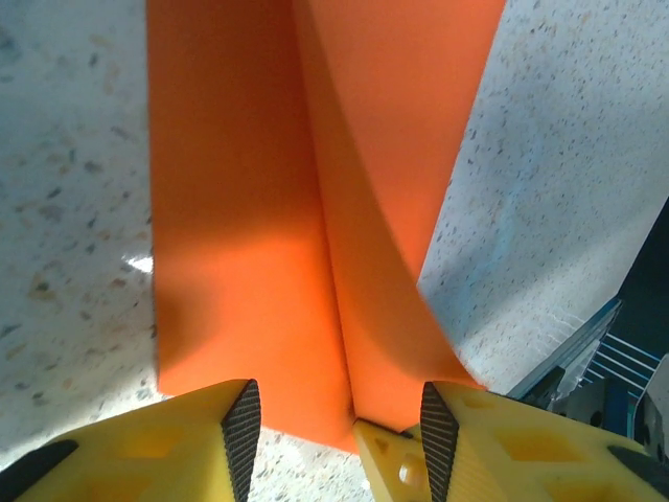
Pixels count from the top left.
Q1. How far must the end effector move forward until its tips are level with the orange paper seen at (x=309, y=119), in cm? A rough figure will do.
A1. Approx. 3 cm.

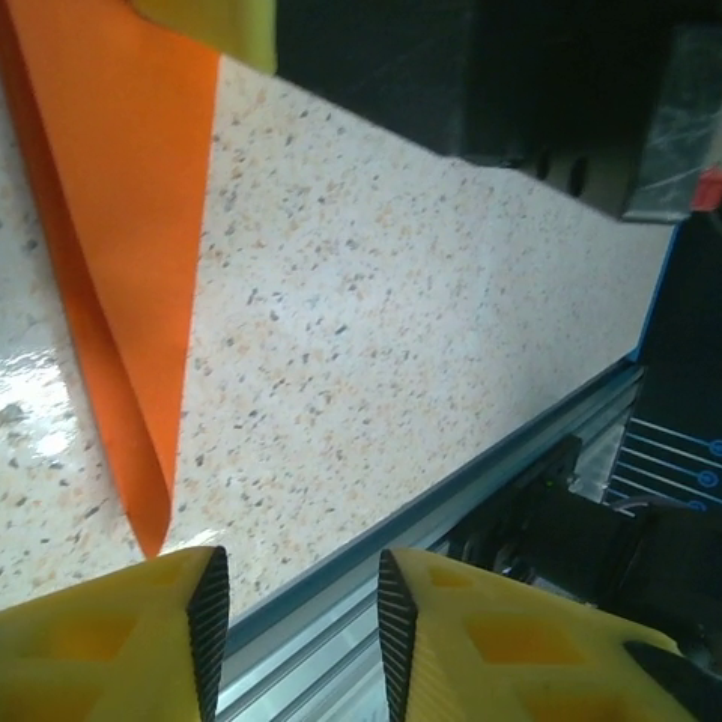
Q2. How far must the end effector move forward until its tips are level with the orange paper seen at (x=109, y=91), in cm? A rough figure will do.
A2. Approx. 5 cm.

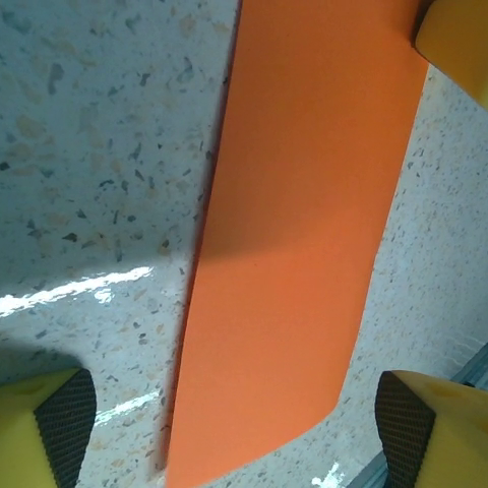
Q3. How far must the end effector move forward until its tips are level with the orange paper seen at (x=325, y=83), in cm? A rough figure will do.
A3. Approx. 5 cm.

